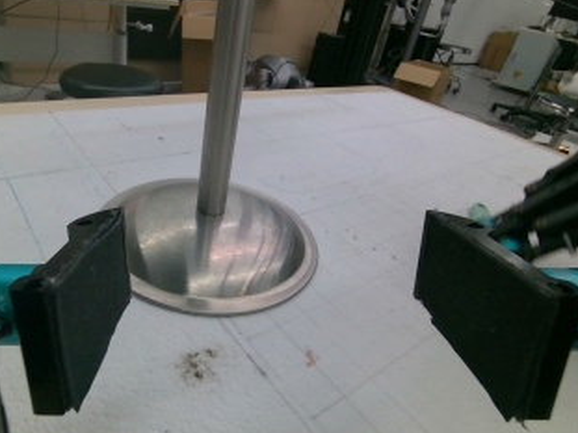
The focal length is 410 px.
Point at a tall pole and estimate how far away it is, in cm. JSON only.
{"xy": [216, 162], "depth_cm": 24.1}
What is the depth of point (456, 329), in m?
0.087
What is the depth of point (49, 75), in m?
2.189
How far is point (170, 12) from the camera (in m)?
2.539
